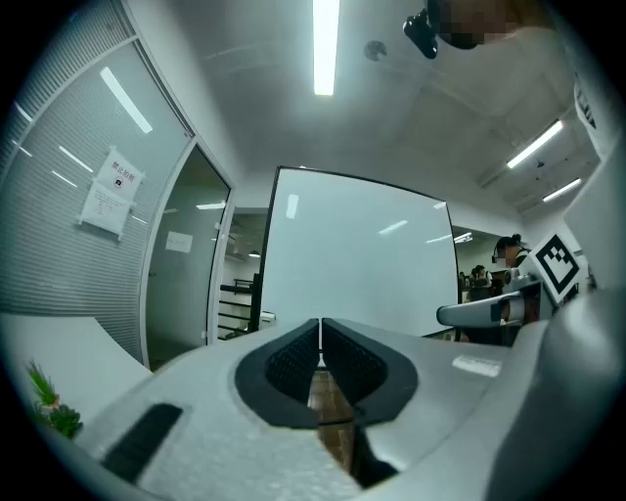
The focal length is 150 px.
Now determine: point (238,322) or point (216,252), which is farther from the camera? point (238,322)
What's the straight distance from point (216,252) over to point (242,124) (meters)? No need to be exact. approx. 1.9 m
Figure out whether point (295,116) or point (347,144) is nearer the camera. point (295,116)
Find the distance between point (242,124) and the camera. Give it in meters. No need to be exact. approx. 1.7 m
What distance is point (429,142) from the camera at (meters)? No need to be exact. approx. 1.9 m
